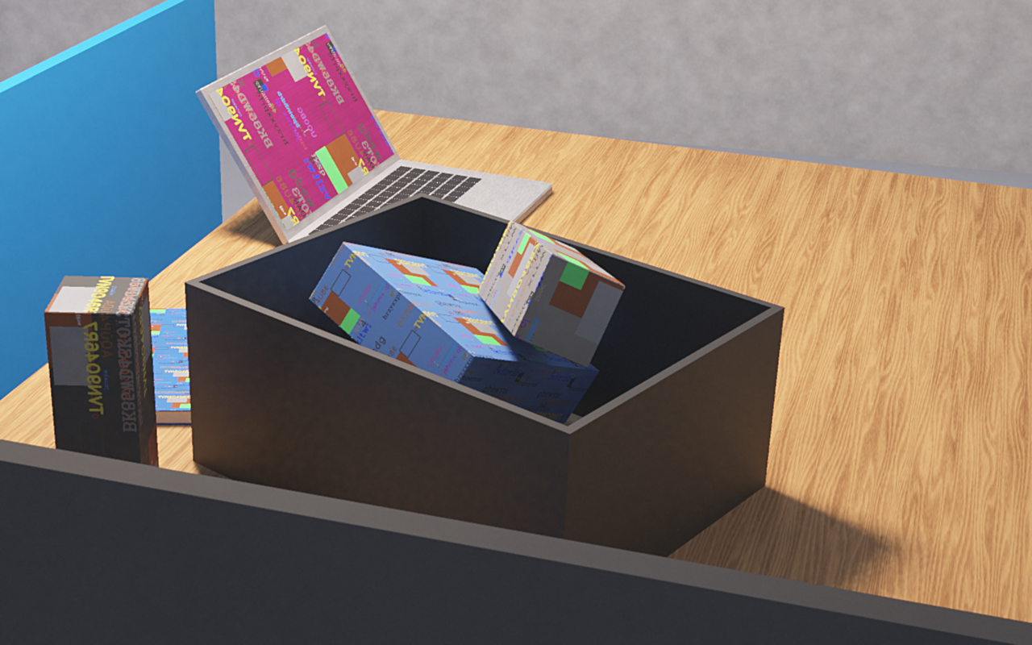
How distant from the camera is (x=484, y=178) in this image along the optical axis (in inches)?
84.95

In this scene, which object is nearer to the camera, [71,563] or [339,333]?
[71,563]

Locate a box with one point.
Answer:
(444, 328)

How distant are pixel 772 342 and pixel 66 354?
0.57 m

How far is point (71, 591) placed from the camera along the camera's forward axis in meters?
0.89

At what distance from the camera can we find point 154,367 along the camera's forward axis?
163.0 cm

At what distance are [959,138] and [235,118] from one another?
3.24m

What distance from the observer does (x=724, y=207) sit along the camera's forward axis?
6.980 feet

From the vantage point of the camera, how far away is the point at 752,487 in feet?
4.83

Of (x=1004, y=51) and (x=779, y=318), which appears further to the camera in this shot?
(x=1004, y=51)

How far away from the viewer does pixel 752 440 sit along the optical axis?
4.748 feet

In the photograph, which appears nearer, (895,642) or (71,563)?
(895,642)

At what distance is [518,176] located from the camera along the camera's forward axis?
2207mm

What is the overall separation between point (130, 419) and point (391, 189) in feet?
2.69

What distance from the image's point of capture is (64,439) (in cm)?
134.3

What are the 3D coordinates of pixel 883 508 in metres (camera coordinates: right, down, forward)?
(0.314, 0.159, 1.465)

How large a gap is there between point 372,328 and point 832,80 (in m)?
3.57

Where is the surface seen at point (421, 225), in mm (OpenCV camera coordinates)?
(-91, -93, 1646)
